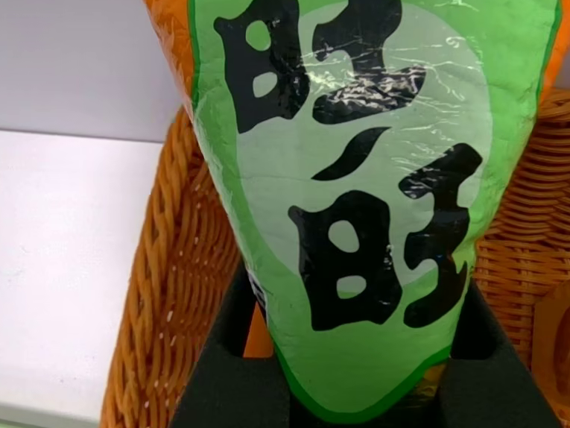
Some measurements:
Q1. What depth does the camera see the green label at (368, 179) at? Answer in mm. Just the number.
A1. 57

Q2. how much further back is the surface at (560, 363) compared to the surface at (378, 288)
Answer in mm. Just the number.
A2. 120

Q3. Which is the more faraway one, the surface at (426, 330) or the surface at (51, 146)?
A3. surface at (51, 146)

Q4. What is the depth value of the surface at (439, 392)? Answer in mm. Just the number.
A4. 72

